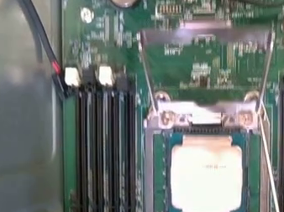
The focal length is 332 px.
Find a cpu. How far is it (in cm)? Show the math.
Pixel: (207, 178)
Endpoints: (170, 177), (242, 177)
Apparent span = 242 − 170 = 72 px
True span ≈ 4.3 cm
Depth = focal length × true span / apparent span = 332 × 4.3 / 72 = 19.8 cm
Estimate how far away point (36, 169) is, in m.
0.18
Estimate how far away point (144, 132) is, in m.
0.21
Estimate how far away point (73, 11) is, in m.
0.21
